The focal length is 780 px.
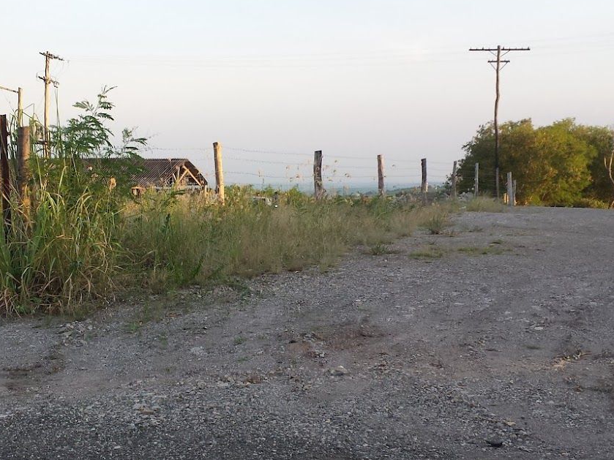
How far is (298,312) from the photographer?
775 cm

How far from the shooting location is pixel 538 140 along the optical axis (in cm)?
4494

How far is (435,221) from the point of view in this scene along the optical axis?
15666 millimetres

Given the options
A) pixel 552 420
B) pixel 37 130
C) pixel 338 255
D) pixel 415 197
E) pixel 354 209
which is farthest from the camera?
pixel 415 197

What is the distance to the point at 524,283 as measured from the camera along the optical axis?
9.23 metres

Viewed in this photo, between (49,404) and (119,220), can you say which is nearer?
(49,404)

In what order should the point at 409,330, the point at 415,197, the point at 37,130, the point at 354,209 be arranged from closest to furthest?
the point at 409,330 < the point at 37,130 < the point at 354,209 < the point at 415,197

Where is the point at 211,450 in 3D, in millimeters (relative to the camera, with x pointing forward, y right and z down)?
(4243, -522, 1215)

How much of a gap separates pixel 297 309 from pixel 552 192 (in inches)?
1577

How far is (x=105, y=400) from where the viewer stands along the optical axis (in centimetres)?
518

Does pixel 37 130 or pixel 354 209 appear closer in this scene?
pixel 37 130

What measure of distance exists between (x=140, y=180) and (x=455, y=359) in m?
4.98

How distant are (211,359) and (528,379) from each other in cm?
238

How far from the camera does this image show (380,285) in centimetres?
908

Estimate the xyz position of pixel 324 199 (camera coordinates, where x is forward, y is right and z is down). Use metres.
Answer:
(15.81, 0.33, -0.61)

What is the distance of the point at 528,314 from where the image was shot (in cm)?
758

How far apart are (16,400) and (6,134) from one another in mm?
3957

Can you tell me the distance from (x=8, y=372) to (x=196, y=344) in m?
1.60

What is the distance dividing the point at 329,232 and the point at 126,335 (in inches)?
237

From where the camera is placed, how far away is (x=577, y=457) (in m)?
4.32

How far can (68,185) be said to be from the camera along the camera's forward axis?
8.36m

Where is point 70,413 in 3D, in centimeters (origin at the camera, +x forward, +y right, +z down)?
(488, -152, 118)

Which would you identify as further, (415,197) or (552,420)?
(415,197)
